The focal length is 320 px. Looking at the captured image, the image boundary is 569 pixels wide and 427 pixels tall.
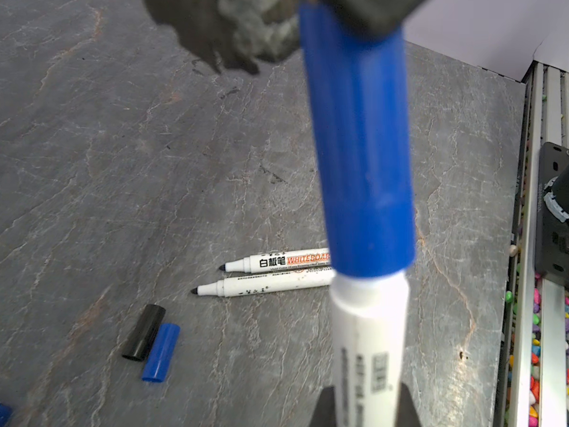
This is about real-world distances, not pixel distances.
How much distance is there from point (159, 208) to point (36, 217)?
90 mm

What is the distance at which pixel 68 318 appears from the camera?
26.5 centimetres

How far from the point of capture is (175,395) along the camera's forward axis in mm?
230

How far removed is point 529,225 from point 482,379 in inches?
6.70

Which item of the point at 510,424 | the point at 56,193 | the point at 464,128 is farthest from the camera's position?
the point at 464,128

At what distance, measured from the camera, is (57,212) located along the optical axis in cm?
31.9

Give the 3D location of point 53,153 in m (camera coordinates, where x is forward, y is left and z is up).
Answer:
(0.358, 0.207, 0.051)

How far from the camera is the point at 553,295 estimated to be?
0.818 feet

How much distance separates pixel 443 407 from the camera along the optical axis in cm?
20.8

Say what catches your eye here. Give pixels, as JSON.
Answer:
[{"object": "blue pen cap", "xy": [359, 150]}]

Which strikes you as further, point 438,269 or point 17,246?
point 17,246

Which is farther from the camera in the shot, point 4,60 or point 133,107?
point 4,60

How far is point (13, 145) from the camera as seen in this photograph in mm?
364

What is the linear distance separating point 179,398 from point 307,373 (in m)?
0.08

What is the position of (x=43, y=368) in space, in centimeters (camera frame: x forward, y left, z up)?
(24.7, 15.0, -9.5)

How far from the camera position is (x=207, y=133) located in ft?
1.22

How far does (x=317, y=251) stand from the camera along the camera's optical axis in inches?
10.63

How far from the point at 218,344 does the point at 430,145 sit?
0.30 metres
